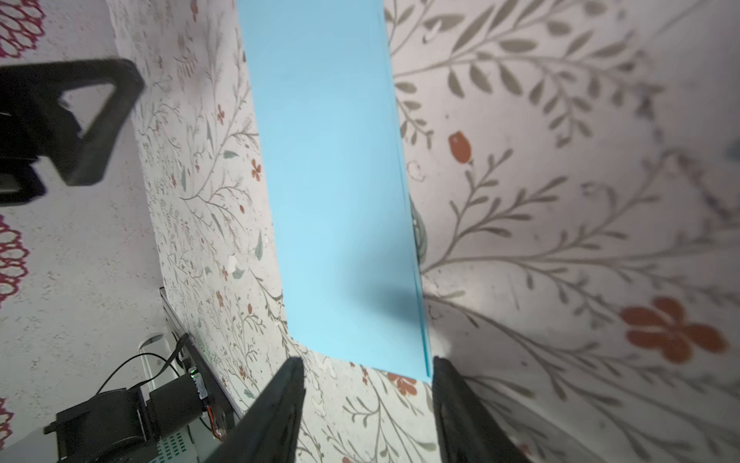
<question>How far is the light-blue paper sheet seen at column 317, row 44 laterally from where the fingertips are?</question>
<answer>From here, 2.1cm left.</answer>
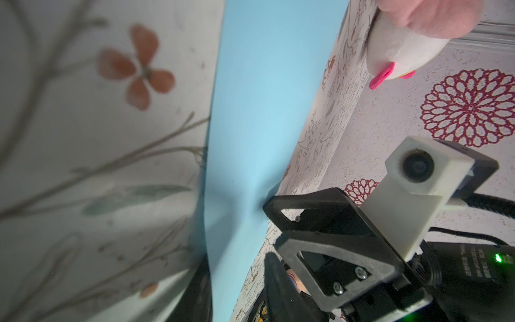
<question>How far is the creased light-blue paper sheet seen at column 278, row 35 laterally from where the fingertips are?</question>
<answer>From here, 1.4cm right.</answer>
